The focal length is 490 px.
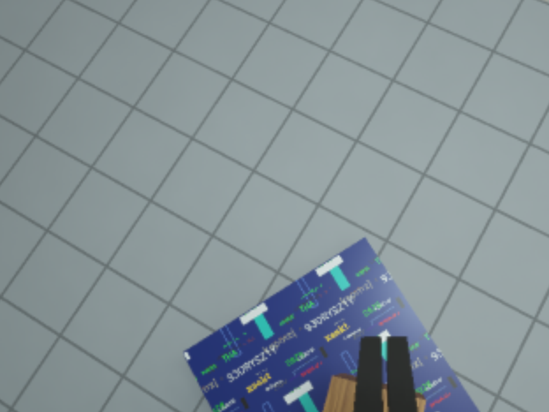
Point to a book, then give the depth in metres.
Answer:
[287, 388], 0.287 metres

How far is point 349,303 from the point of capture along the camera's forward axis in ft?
0.960

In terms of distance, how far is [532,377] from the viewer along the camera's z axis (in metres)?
0.269

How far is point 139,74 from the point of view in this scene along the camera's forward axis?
406 millimetres

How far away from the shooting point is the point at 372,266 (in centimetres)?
29.6

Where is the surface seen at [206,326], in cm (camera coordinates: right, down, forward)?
(-4.2, 8.1, 33.2)

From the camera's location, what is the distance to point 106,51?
1.379 ft

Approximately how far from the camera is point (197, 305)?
338 millimetres

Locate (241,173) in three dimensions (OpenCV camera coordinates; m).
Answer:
(-0.020, -0.021, 0.360)

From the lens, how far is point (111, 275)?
0.361m

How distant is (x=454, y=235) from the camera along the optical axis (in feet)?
1.010
